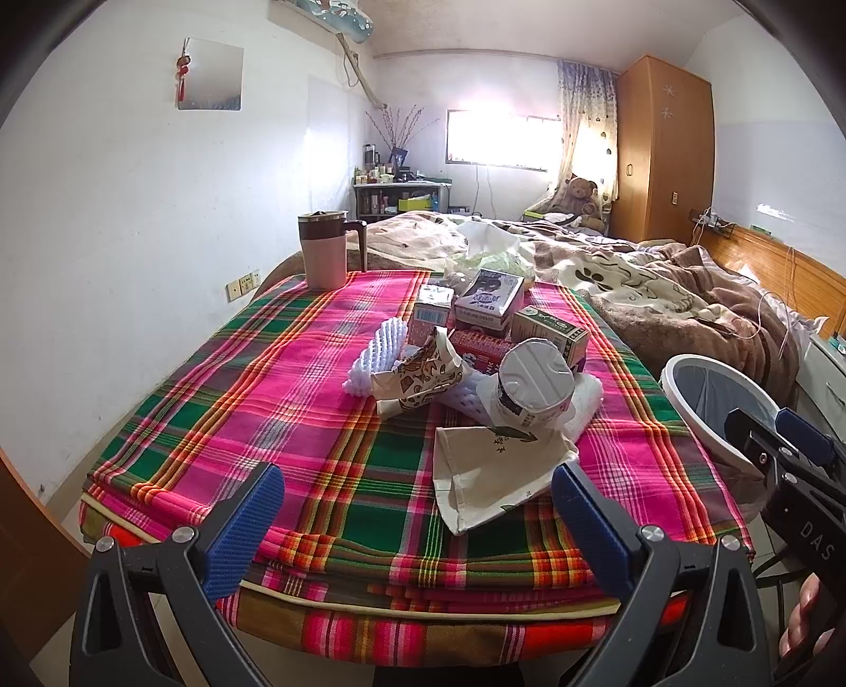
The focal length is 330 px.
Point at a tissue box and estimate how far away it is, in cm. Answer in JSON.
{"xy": [433, 302], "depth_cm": 29.3}
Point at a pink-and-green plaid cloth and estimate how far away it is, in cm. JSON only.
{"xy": [357, 532], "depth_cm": 17.2}
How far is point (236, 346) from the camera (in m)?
0.358
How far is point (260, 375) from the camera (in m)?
0.310
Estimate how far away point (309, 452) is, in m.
0.226
